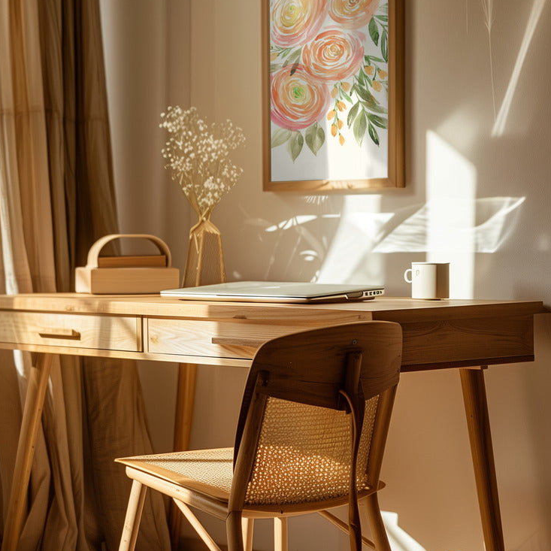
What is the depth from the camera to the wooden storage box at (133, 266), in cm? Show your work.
Edges: (75, 270), (178, 270)
Physical size parallel to the image plane ≈ 25.5 cm
Size in the image = 178 - 75 = 103 px
Focal length ≈ 980 px
Depth = focal length × physical size / size in the image = 980 × 25.5 / 103 = 242.6 cm
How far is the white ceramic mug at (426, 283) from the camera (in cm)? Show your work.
Edges: (404, 280), (449, 280)
Physical size parallel to the image plane ≈ 9.5 cm
Size in the image = 449 - 404 = 45 px
Depth = focal length × physical size / size in the image = 980 × 9.5 / 45 = 206.9 cm
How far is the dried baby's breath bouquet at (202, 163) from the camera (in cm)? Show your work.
Edges: (198, 112), (198, 219)
Physical size parallel to the image plane ≈ 28.0 cm
Size in the image = 219 - 112 = 107 px
Depth = focal length × physical size / size in the image = 980 × 28.0 / 107 = 256.4 cm
